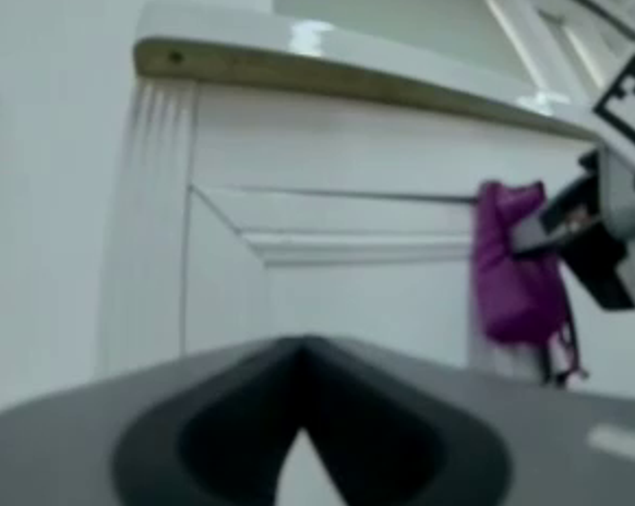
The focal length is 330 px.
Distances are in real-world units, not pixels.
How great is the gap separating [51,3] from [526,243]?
1.335m

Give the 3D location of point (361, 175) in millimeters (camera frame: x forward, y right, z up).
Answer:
(249, 35, 59)

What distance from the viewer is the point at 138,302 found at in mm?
180

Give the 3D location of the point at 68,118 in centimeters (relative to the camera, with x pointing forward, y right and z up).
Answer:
(64.0, -62.1, 30.5)

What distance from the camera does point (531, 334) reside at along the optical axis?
0.244m

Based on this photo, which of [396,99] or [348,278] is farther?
[396,99]

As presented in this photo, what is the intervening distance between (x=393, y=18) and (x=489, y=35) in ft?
2.342

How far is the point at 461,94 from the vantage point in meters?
0.277

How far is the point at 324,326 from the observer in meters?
0.219

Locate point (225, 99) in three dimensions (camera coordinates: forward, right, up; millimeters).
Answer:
(226, -71, 117)

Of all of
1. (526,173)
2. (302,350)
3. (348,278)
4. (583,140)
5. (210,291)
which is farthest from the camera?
(583,140)

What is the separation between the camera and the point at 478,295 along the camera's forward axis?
0.850 feet

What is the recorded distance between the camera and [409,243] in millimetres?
250

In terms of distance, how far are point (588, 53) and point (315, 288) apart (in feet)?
10.333

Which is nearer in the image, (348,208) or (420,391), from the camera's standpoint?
(420,391)

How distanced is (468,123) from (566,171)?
0.164m

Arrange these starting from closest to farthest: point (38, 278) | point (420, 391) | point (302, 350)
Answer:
point (420, 391), point (302, 350), point (38, 278)

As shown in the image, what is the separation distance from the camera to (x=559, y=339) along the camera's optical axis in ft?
0.869

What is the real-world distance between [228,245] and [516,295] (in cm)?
21.2

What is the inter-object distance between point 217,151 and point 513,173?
0.295m

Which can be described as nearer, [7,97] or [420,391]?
[420,391]

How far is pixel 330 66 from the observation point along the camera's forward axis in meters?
0.227

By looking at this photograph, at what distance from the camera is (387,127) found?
0.270 meters
